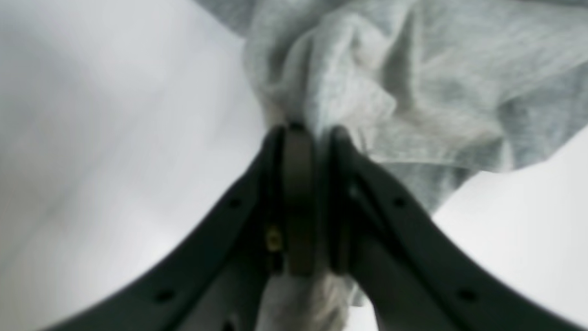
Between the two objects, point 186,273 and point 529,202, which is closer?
point 186,273

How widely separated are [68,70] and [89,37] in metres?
0.025

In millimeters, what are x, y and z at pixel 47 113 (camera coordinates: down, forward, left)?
(-33, 237, 157)

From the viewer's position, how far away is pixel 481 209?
273 millimetres

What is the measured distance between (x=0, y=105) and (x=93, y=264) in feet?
0.380

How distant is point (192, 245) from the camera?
2.82 inches

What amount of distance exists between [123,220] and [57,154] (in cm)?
5.9

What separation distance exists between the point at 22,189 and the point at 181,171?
0.098 meters

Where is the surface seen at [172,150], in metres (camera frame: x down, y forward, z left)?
(-0.010, 0.246, 0.082)

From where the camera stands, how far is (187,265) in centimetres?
6.7

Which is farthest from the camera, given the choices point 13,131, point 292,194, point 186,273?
point 13,131

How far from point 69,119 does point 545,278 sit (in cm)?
37.7

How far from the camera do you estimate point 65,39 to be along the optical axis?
0.780ft

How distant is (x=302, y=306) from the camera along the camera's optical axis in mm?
108

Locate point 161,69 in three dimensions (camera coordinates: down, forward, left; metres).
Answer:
(-0.064, 0.244, 0.088)

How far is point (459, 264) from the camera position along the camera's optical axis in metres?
0.063

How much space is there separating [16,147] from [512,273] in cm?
37.0

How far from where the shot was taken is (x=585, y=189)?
0.280 metres

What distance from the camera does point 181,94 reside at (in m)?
0.245

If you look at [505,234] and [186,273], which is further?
[505,234]

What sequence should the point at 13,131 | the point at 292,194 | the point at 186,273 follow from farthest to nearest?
the point at 13,131 > the point at 292,194 > the point at 186,273

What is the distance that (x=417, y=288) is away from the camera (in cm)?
6.1

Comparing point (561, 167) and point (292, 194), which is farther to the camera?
point (561, 167)
